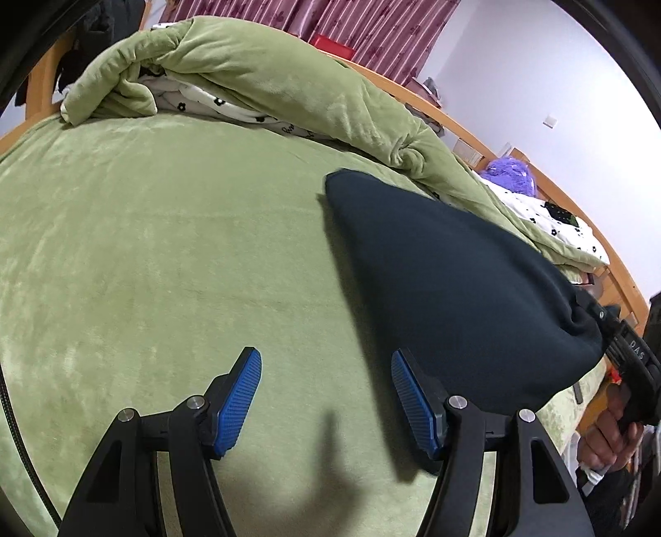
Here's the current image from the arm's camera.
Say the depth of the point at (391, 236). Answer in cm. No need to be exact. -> 21
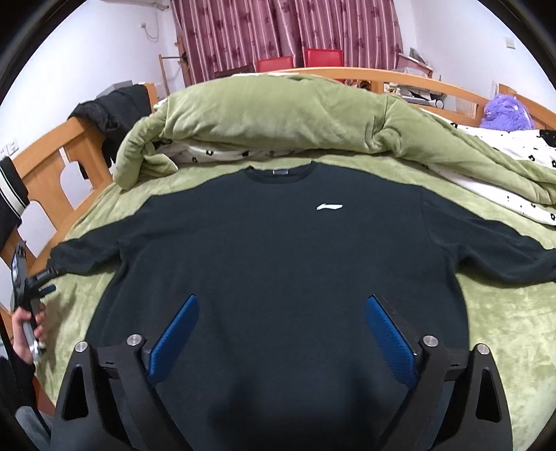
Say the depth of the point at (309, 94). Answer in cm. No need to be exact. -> 50
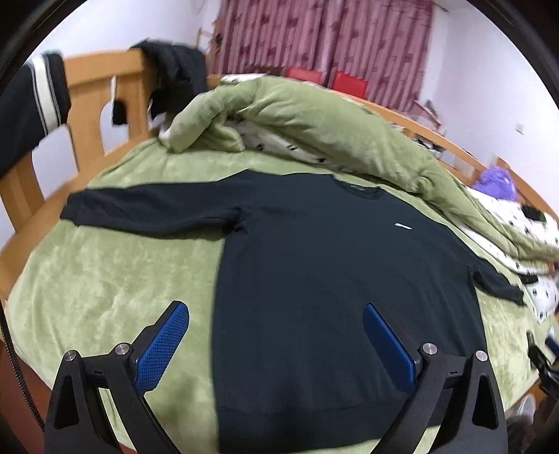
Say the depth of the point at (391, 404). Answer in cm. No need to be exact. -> 19
